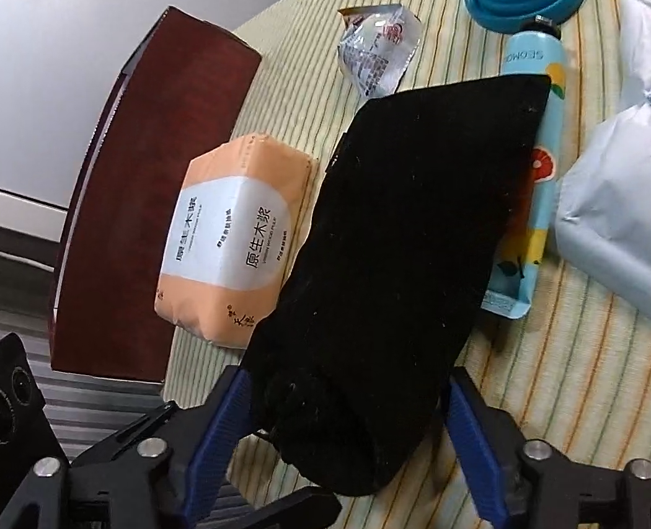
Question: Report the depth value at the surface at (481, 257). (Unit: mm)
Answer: I'd estimate 105 mm.

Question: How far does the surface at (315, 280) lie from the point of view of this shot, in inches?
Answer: The surface at (315, 280) sits about 5.8 in away.

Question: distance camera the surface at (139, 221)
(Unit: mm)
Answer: Maybe 269 mm.

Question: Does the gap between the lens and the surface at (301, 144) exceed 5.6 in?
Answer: Yes

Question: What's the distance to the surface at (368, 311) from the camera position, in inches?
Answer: 4.8 in from the camera.

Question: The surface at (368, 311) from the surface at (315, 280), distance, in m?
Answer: Around 0.032 m, point to point.

